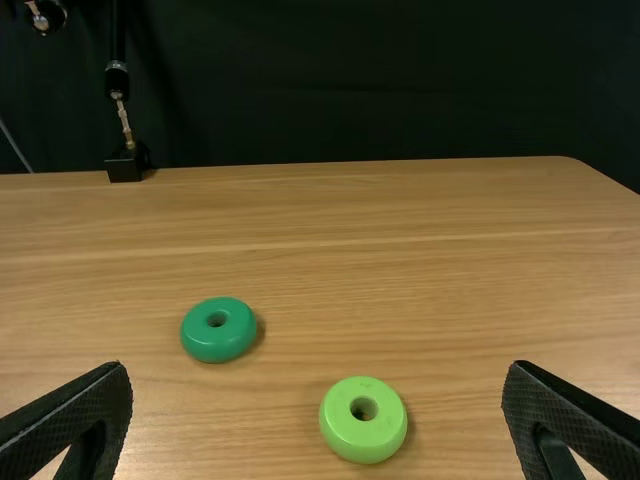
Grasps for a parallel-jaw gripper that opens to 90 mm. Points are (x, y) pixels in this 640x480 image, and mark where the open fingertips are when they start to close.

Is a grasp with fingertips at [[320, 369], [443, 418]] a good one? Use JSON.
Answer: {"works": false, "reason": "slips"}

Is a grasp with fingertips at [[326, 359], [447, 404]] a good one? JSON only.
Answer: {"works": false, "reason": "misses"}

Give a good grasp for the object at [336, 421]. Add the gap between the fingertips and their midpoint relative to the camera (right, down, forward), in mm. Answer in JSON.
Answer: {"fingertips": [[303, 417], [423, 437]], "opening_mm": 75, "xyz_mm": [30, 115, 240]}

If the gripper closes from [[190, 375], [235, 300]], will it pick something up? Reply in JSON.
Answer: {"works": true}

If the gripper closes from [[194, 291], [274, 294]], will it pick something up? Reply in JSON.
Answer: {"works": false, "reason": "misses"}

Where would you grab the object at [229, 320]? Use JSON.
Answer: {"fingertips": [[168, 348], [269, 323]]}

